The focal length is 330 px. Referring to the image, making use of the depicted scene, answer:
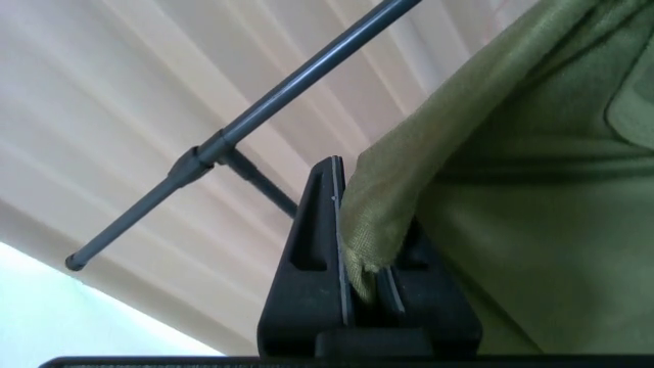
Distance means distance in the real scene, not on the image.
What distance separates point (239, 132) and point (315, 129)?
0.44 m

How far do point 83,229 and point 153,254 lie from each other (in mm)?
204

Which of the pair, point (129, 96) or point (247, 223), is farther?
point (247, 223)

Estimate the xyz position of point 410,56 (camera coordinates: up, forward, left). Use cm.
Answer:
(26.0, 67.4, -17.9)

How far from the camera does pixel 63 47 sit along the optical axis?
655mm

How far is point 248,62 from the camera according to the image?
0.68 metres

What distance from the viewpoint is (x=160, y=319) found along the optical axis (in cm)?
128.2

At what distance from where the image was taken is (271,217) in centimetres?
94.8

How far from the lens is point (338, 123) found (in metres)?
0.77

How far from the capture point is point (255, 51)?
26.33 inches

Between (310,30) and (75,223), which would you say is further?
(75,223)

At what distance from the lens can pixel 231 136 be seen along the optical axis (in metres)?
0.35

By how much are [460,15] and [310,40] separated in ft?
0.95

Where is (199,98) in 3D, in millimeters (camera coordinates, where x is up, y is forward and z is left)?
(188, 728, 266)

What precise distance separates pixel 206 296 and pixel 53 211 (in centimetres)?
53.9

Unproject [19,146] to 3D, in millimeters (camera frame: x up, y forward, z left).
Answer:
(91, 791, 718)

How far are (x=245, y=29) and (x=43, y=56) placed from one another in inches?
16.12

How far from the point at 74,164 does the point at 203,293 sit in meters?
0.60

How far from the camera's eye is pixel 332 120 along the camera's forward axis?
766 mm

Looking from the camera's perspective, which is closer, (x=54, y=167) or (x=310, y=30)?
(x=310, y=30)

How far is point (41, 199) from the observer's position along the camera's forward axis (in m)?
0.89
